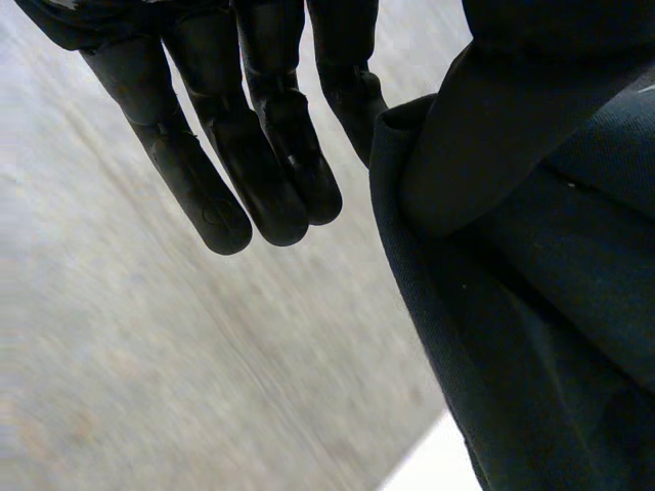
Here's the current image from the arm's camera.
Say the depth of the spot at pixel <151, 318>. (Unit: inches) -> 25.8 inches
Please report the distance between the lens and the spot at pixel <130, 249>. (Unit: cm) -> 66.1 centimeters
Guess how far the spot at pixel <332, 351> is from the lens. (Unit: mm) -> 749 millimeters
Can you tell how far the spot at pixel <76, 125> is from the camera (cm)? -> 65.0 centimeters
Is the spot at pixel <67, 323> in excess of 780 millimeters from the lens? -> no
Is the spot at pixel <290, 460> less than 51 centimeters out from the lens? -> no
